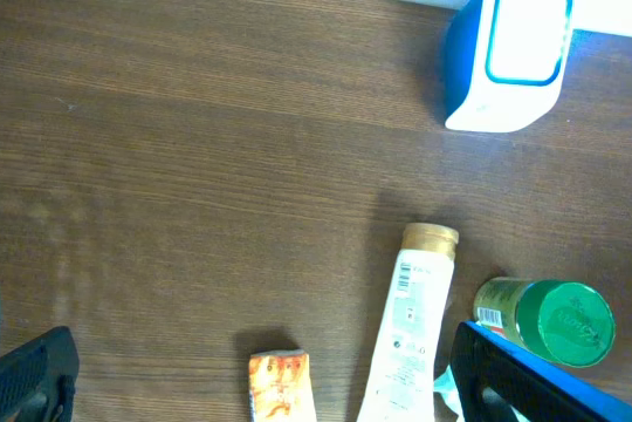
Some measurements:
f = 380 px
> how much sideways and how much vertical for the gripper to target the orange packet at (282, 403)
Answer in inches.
right 0.6 inches and down 8.7 inches
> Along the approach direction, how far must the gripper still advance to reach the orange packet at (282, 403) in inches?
5.9 inches
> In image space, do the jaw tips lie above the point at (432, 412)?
yes
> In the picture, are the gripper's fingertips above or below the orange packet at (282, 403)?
above
